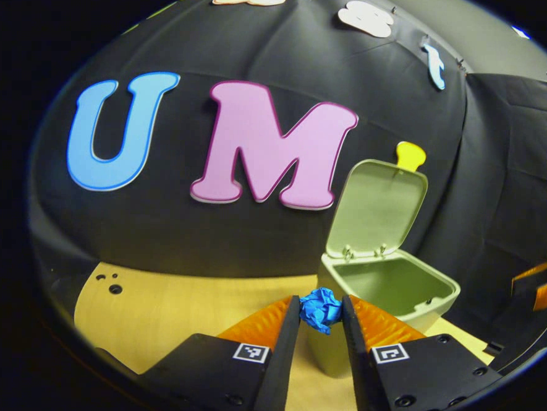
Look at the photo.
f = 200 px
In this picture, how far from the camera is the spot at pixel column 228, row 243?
20.5 in or so.
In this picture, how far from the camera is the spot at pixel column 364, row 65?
14.5 in or so.
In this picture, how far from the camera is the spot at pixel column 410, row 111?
17.5 in or so.
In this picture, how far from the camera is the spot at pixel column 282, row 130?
16.3 in or so.
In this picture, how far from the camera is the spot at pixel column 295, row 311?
4.5 in or so.
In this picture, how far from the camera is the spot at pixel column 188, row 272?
21.5 in or so.
